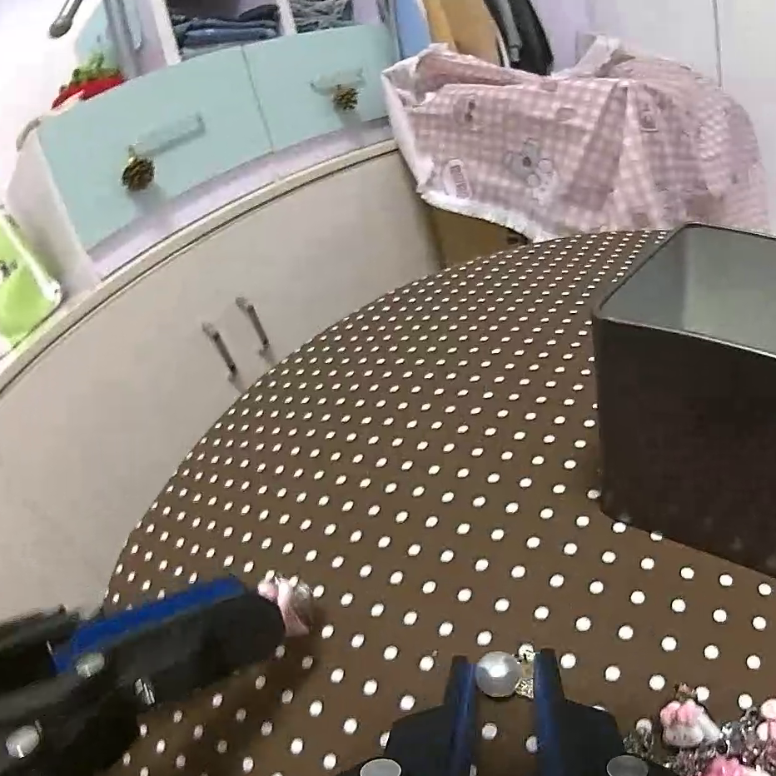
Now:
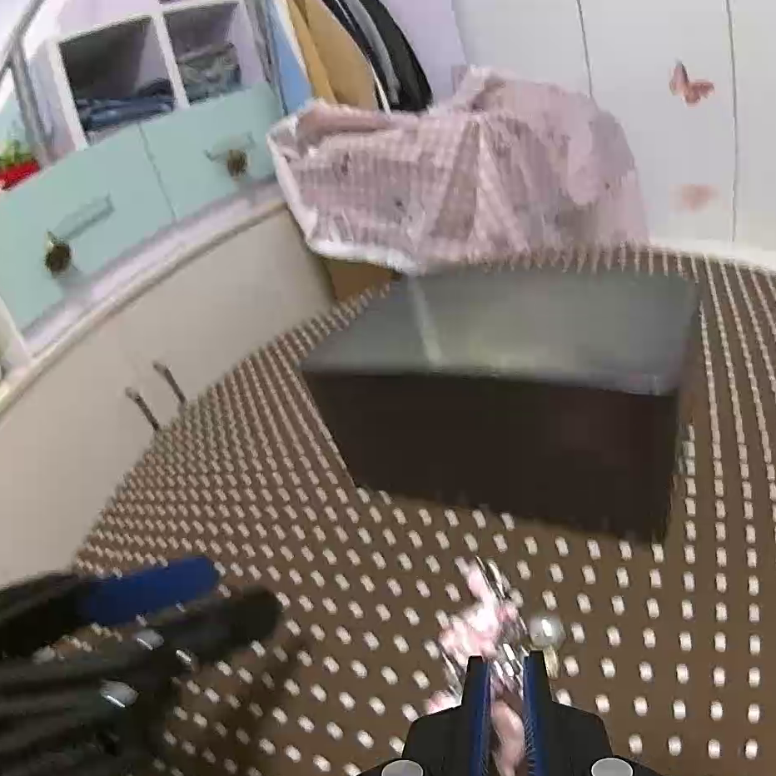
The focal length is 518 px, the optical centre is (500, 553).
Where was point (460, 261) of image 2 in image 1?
[590, 231]
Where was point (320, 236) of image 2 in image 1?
[433, 186]
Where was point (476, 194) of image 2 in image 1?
[618, 162]
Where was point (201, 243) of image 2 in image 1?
[301, 176]
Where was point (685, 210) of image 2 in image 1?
out of view
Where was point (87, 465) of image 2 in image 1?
[148, 403]
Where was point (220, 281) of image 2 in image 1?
[319, 219]
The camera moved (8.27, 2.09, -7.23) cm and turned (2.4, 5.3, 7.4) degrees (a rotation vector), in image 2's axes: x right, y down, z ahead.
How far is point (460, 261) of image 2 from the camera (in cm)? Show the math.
Same point in image 1: (590, 231)
Lens distortion: too large to triangulate
Estimated depth ≈ 79.1 cm
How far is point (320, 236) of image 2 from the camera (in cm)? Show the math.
Same point in image 1: (433, 186)
Lens distortion: too large to triangulate
Estimated depth ≈ 83.7 cm
